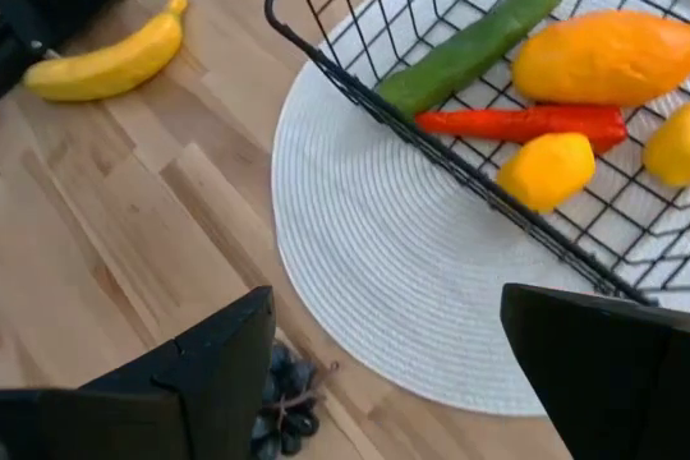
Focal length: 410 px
<question>To move the green cucumber @ (472, 51) onto the spot where the orange mango @ (606, 58) is, which way and how far in camera left/right, up/down and forward/back?
(1) right 7.3cm / up 2.4cm / back 4.7cm
(2) left 7.3cm / down 2.4cm / back 4.7cm
(3) right 7.3cm / down 2.4cm / back 4.7cm
(4) left 7.3cm / up 2.4cm / back 4.7cm</question>
<answer>(3) right 7.3cm / down 2.4cm / back 4.7cm</answer>
<question>Which way should someone move the red chilli so it appears centred left-to-right in the photo, with the camera unchanged?
(1) right
(2) left</question>
<answer>(2) left</answer>
<question>In the photo, which way is away from the red chilli for the gripper, vertically speaking?
(1) up
(2) down</question>
<answer>(2) down</answer>
